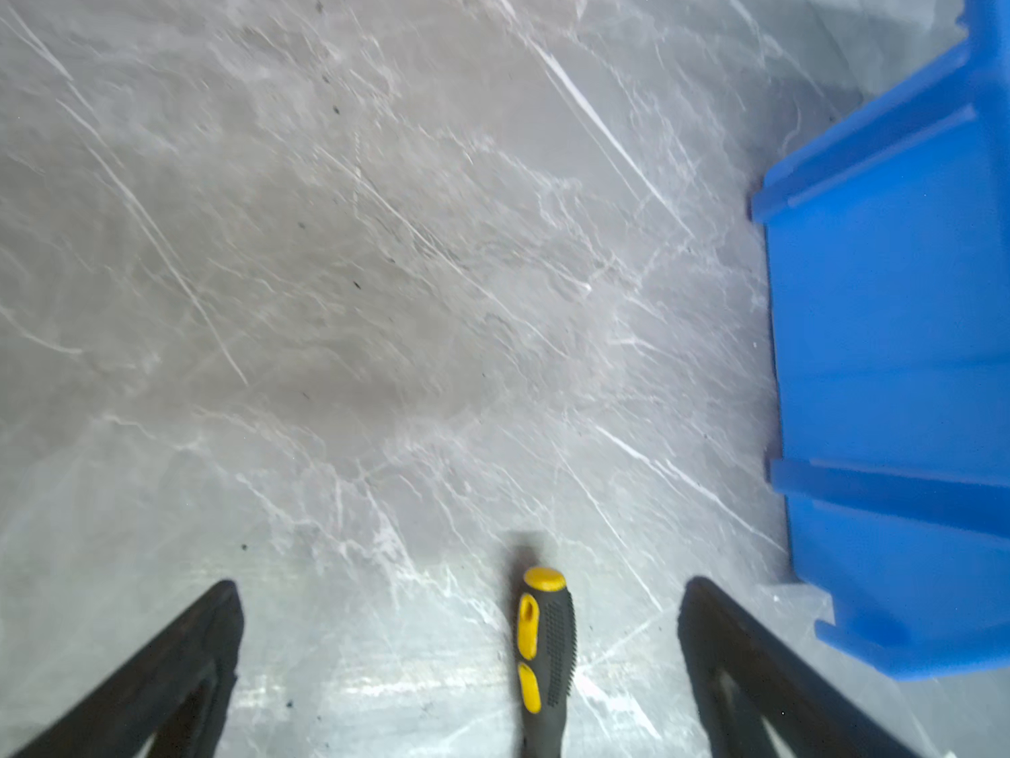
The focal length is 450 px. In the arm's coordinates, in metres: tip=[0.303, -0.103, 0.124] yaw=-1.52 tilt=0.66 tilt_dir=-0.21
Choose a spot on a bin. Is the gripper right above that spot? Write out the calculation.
Bin: pixel (945, 218)
Spot straight below the gripper: (416, 512)
Gap right in the image ≈ 0.186 m
Gap up in the image ≈ 0.105 m
Image right, in the arm's axes = (cos(yaw), sin(yaw)) = (cos(-1.52), sin(-1.52)) = (0.051, -0.999)
Image up, in the arm's axes = (-sin(yaw), cos(yaw)) = (0.999, 0.051)
Move = gap right × image right + gap up × image up = 0.186 × (0.051, -0.999) + 0.105 × (0.999, 0.051) = (0.114, -0.180) m
Target = tip + move = (0.303, -0.103) + (0.114, -0.180) = (0.417, -0.283) m
Length of the move = √(0.114² + (-0.180)²) = 0.213 m
Lined up (within 0.02 m)? 0.213 ≥ 0.02, so no
